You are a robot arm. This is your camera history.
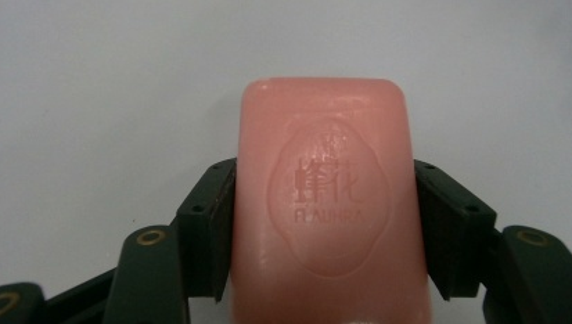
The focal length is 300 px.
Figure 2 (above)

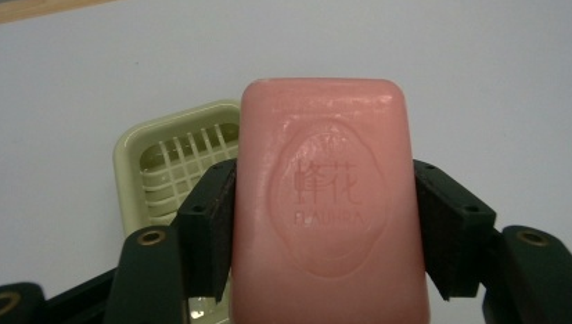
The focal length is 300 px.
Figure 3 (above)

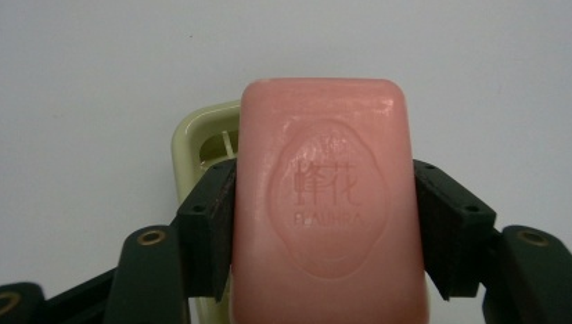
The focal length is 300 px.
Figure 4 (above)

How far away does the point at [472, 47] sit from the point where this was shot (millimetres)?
212 mm from the camera.

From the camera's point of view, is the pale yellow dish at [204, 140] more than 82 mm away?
Yes.

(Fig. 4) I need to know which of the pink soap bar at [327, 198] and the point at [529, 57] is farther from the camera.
The point at [529, 57] is farther.

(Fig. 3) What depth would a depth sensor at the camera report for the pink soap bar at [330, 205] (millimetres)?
Roughly 70 mm.

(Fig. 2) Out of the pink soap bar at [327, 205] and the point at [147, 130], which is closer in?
The pink soap bar at [327, 205], I think.

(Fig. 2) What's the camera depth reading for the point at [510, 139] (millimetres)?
The depth is 115 mm.

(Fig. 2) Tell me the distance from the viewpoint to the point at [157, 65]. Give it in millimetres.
Somewhere near 126 mm.

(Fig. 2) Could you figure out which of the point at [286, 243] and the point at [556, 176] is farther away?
Looks like the point at [556, 176].

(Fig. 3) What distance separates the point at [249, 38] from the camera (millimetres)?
260 mm.

